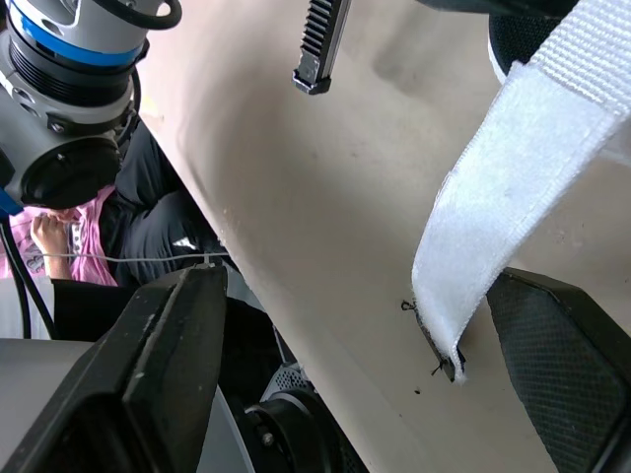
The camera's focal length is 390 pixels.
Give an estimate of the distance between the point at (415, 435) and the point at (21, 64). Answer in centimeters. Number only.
24.2

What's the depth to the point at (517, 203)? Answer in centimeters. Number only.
7.3

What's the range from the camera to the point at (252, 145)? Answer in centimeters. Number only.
22.2

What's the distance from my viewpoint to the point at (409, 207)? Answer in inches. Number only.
5.3

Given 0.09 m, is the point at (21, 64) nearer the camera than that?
no

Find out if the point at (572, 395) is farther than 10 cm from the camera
no

